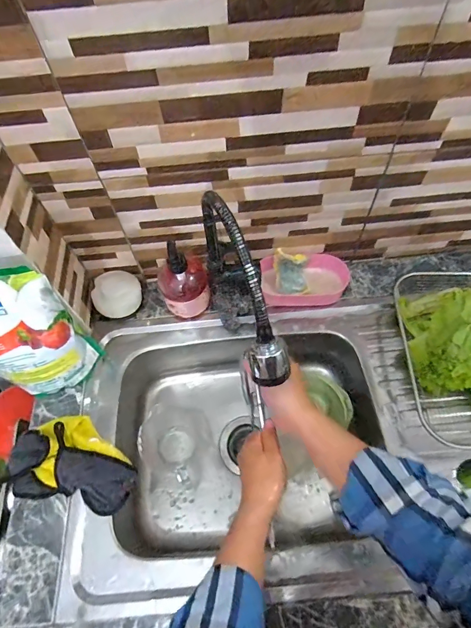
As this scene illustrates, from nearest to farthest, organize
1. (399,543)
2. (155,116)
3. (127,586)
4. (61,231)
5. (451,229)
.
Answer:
(399,543) < (155,116) < (127,586) < (61,231) < (451,229)

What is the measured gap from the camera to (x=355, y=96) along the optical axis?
0.43 meters

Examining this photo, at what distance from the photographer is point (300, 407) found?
1.429 ft

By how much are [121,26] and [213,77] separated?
10.1 cm

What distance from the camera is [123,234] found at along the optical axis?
0.60 m

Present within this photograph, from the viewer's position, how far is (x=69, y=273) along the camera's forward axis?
0.60 m

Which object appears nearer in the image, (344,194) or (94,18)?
(94,18)

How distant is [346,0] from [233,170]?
0.21 metres

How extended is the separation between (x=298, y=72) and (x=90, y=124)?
0.809ft

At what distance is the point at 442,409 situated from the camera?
0.59 metres

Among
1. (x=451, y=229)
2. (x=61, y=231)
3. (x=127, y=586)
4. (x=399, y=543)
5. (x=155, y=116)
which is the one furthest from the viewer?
(x=451, y=229)

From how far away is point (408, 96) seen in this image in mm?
433

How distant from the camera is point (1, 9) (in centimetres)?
33.4

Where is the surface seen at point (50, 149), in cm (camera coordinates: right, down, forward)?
(-23.4, -20.8, 46.1)

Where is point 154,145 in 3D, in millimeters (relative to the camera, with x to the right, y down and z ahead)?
(-102, -213, 461)

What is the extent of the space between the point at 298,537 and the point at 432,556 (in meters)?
0.25

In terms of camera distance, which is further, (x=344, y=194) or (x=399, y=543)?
(x=344, y=194)

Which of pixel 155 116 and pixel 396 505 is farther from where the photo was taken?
pixel 155 116

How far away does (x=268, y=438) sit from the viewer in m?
0.48

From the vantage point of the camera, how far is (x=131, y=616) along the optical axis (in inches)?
18.05

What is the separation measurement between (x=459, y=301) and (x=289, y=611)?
19.14 inches

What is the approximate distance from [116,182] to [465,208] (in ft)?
1.83

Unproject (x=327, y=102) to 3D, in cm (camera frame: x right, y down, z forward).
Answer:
(10.8, -24.8, 42.9)
